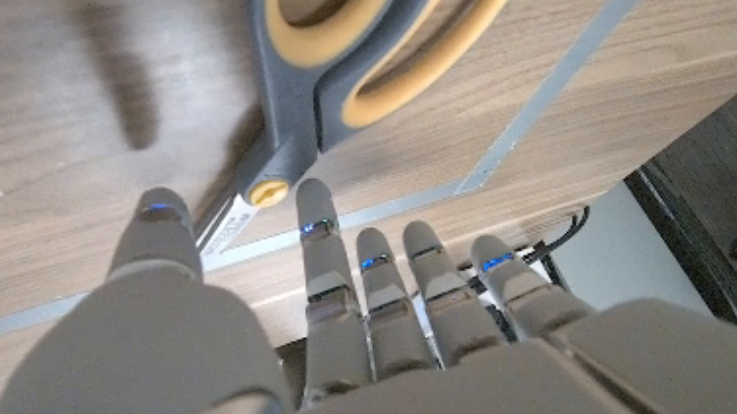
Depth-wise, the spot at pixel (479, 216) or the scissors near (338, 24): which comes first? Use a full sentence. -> Between the spot at pixel (479, 216) and the scissors near (338, 24), the lens is nearest to the scissors near (338, 24).
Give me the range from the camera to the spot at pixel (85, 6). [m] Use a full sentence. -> The camera is separated from the spot at pixel (85, 6) by 0.098 m.
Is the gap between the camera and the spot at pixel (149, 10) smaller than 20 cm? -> Yes.
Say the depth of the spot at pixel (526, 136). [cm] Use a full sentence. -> Measured from the camera, the spot at pixel (526, 136) is 27.8 cm away.
